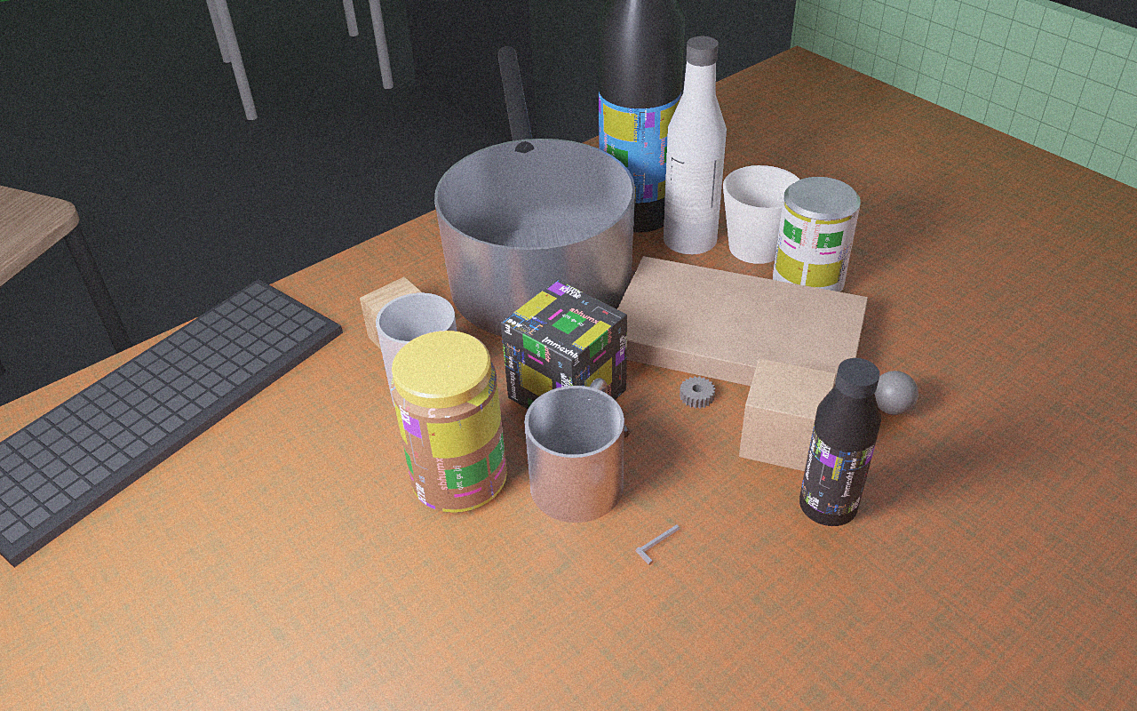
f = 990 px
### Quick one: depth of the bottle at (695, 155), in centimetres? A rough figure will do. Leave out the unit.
100

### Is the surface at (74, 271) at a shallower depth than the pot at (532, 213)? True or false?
false

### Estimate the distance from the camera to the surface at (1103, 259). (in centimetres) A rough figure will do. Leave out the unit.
106

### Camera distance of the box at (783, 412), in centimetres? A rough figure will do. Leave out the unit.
81

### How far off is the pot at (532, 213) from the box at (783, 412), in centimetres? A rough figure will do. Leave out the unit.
42

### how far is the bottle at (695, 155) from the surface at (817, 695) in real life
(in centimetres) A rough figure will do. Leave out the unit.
54

